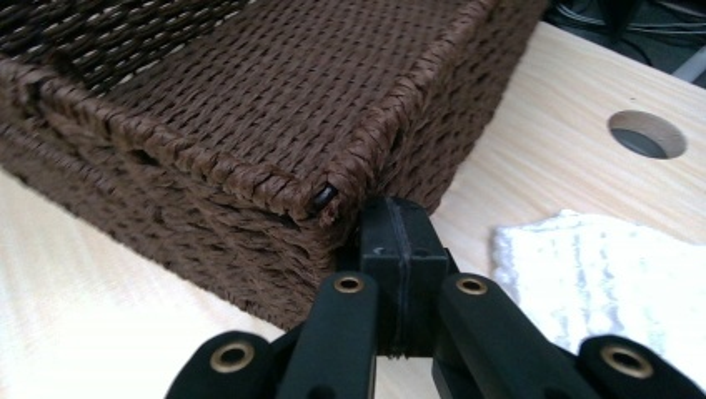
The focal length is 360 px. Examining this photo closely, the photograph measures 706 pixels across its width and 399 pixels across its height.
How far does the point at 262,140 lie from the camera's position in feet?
0.787

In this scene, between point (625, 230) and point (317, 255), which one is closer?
point (317, 255)

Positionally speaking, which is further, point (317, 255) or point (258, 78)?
point (258, 78)

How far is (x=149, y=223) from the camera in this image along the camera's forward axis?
16.0cm

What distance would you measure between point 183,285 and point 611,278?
8.42 inches

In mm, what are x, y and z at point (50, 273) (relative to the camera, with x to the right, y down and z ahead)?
(-164, 40, 195)

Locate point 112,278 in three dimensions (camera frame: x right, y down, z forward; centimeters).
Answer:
(-12.9, 4.3, 19.3)

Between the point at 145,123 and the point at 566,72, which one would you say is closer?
the point at 145,123

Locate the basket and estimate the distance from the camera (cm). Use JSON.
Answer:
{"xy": [275, 108], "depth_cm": 25.9}

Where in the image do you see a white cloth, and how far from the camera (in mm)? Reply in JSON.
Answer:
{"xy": [608, 268], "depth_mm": 173}

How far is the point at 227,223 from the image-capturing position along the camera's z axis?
10.1cm

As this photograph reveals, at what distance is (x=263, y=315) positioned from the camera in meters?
0.173

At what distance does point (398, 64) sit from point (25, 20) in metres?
0.247

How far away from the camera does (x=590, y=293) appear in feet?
0.556

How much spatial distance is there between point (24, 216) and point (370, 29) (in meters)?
0.288

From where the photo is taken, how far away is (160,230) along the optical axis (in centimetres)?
15.9

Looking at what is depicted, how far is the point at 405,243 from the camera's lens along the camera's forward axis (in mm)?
82

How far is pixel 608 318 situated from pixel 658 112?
196 mm

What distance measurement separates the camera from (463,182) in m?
0.231
